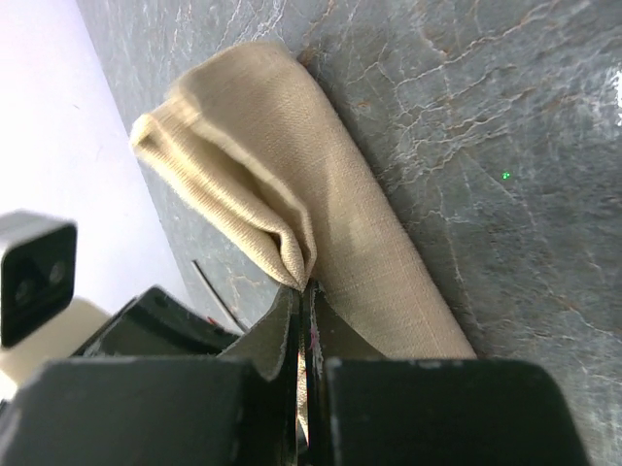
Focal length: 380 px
distance pixel (x=363, y=76) and pixel (x=202, y=24)
In millimeters, please. A rough figure will do. Spell it out.
Answer: One hundred thirty-five millimetres.
Estimate the extra distance from the camera to pixel (x=466, y=255) compared with pixel (x=547, y=151). In millimeters, please. A rough figure will do. Spell it out.
Answer: Thirty-one millimetres.
If you measured from the camera, how much farther would pixel (x=363, y=76) be than pixel (x=451, y=399)? In millimeters, please. A rough figure will do. Spell it out.
Answer: Ninety-five millimetres.
Tell me how far into the scene pixel (x=113, y=282) sits, measured from the camera. In millimeters, please. A rough figure will do. Spell it out.
Answer: Six hundred eighteen millimetres.
Tell me the distance between the camera and pixel (x=202, y=24). In millimeters, please. A rough figure will do. Spell it out.
Answer: Two hundred fifteen millimetres.
